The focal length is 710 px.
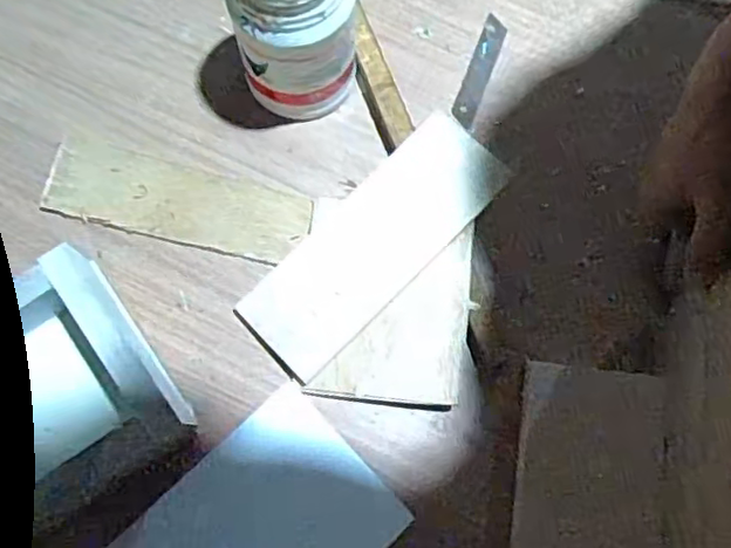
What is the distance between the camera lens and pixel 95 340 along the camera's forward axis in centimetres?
41.4

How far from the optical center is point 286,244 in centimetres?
48.4

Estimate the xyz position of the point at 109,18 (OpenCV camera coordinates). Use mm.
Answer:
(-191, -191, 528)

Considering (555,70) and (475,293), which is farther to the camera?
(555,70)

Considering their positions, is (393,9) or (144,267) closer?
(144,267)

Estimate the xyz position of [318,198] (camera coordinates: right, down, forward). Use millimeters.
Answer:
(-33, -52, 490)

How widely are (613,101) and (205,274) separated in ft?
1.040

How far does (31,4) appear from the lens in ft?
1.719

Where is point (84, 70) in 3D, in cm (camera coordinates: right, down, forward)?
(-20.4, -14.8, 51.4)

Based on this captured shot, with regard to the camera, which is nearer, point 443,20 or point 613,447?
point 613,447

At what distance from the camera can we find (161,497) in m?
0.416

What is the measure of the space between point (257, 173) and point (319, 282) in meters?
0.094

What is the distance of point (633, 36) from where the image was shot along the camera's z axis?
1.747 ft

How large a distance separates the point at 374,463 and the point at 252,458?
0.083 m

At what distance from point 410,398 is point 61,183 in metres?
0.280

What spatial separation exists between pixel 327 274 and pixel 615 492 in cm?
23.2

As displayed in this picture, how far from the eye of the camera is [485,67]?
527mm

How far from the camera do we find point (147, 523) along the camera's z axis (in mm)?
412

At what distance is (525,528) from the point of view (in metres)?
0.446

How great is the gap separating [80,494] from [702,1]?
552 mm

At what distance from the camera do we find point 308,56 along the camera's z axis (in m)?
0.432
